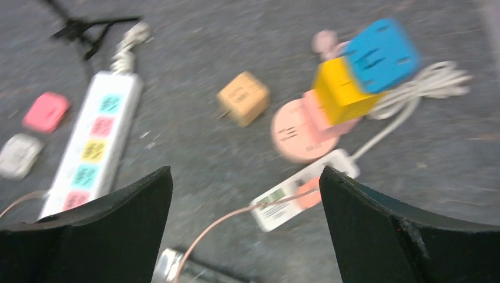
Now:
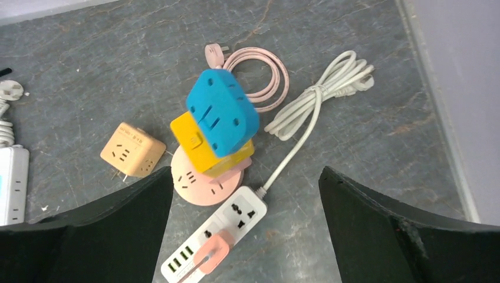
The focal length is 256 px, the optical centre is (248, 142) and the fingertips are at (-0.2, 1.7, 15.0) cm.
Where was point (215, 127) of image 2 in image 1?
[377, 65]
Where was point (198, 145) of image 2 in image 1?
[347, 83]
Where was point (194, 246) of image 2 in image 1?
[286, 190]
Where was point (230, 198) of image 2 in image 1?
[323, 158]
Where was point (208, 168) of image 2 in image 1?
[352, 102]
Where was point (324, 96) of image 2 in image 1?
[420, 92]
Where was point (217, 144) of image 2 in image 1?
[372, 80]
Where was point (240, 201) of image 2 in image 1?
[335, 161]
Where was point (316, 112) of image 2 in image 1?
[413, 102]
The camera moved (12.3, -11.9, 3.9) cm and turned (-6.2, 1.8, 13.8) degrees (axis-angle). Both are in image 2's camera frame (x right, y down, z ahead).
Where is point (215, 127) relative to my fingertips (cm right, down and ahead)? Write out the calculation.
Match in image 1: (377, 65)
Lens distortion: small
With the camera's turn undone = (377, 65) rotated by (6.2, -1.8, -13.8) degrees = (347, 6)
Parallax in x = 347 - 215 = 132 px
Pixels from centre = 347 - 248 = 99 px
Depth = (focal length × move right - pixels from centre × move ahead) / parallax = (256 × 12.3 - 99 × 3.9) / 132 = (3148.8 - 386.1) / 132 = 2762.7 / 132 = 20.9 cm
Right of the camera = (x - centre x) × depth / focal length = (215 - 248) × 20.9 / 256 = -2.7 cm
Down from the camera = (y - centre y) × depth / focal length = (127 - 142) × 20.9 / 256 = -1.2 cm
From the fingertips = (right, down, depth) - fingertips = (-2.7, -1.2, 20.9) - (-0.2, 1.7, 15.0) = (-2.5, -2.9, 5.9) cm
Between the fingers? no
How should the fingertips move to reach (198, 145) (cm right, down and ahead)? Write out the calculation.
Match in image 1: (347, 83)
Lens distortion: small
With the camera's turn undone = (347, 83) rotated by (6.2, -1.8, -13.8) degrees = (321, 32)
Parallax in x = 321 - 198 = 123 px
Pixels from centre = 321 - 248 = 73 px
Depth = (focal length × move right - pixels from centre × move ahead) / parallax = (256 × 12.3 - 73 × 3.9) / 123 = (3148.8 - 284.7) / 123 = 2864.1 / 123 = 23.3 cm
Right of the camera = (x - centre x) × depth / focal length = (198 - 248) × 23.3 / 256 = -4.6 cm
Down from the camera = (y - centre y) × depth / focal length = (145 - 142) × 23.3 / 256 = 0.3 cm
From the fingertips = (right, down, depth) - fingertips = (-4.6, 0.3, 23.3) - (-0.2, 1.7, 15.0) = (-4.4, -1.4, 8.3) cm
Between the fingers? no
